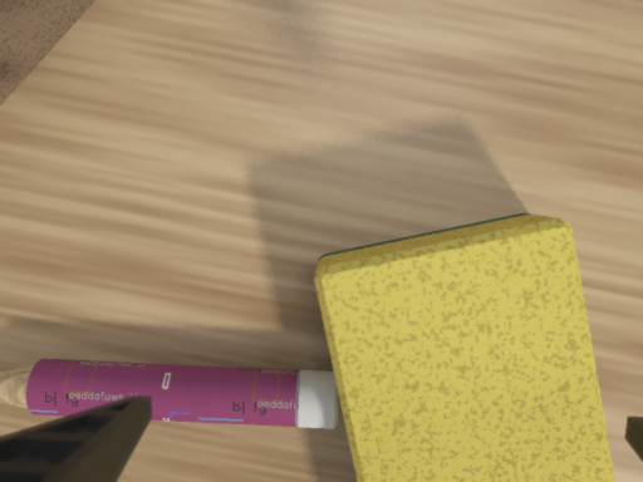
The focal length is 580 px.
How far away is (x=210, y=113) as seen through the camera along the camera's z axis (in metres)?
0.18

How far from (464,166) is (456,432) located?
0.08 meters

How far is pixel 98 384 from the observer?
0.17 m

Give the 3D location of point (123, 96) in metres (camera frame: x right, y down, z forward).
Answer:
(-0.060, -0.044, 0.178)

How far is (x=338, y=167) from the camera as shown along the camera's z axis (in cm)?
17.9

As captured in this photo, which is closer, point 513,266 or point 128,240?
point 513,266

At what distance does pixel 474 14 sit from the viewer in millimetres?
174

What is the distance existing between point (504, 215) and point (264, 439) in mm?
104

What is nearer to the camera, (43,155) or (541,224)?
(541,224)

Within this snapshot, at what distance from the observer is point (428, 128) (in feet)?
0.58

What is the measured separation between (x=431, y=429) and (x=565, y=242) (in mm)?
60

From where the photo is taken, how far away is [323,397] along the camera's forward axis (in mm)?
170

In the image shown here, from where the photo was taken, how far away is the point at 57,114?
17.9cm

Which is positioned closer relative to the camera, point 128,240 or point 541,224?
point 541,224

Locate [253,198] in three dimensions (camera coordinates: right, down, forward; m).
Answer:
(-0.021, -0.013, 0.180)

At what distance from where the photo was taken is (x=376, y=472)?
0.511 feet

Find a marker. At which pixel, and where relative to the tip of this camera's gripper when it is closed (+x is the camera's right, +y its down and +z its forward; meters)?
(177, 392), offset (-0.054, 0.012, 0.065)

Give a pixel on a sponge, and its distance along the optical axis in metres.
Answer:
[466,355], 0.152 metres

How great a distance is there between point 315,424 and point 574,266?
85 millimetres
